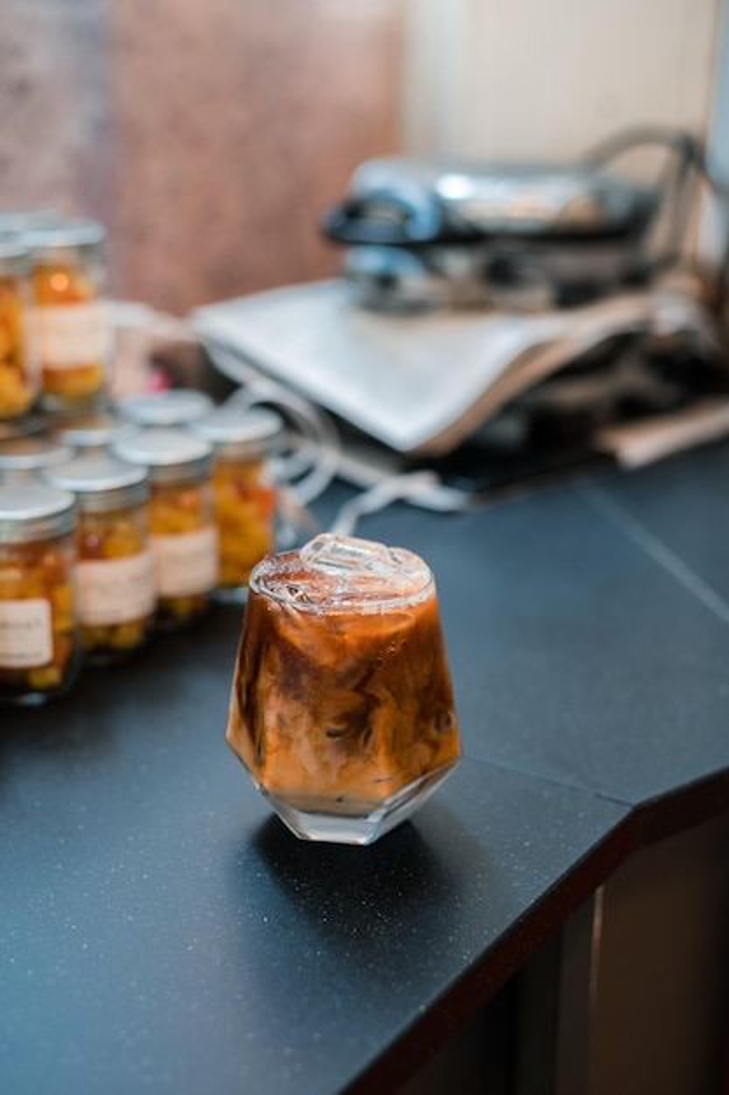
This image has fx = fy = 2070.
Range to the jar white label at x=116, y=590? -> 1007 millimetres
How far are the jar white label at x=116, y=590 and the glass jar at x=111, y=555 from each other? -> 18 millimetres
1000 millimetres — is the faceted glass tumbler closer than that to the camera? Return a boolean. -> true
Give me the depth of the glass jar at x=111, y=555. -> 1003 millimetres
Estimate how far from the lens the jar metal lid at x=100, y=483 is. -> 997 millimetres
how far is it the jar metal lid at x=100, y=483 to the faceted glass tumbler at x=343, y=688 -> 220 millimetres
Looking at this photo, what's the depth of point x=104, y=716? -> 969 millimetres
